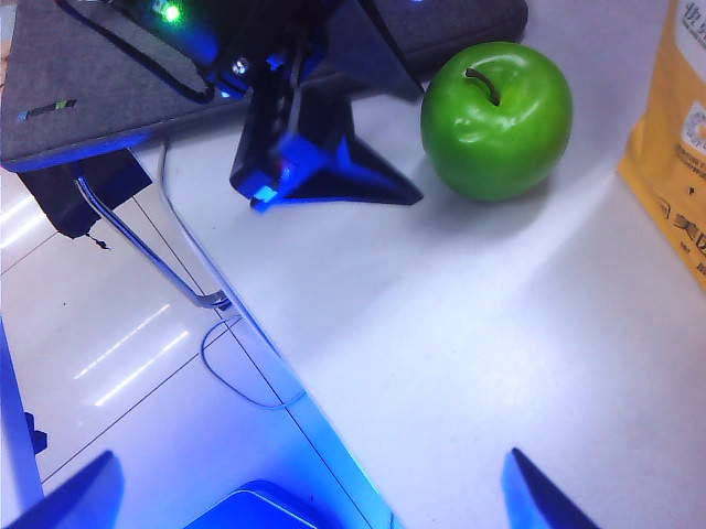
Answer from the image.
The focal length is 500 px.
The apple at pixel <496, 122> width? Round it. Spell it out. eight centimetres
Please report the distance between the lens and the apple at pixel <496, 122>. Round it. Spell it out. twenty-five centimetres
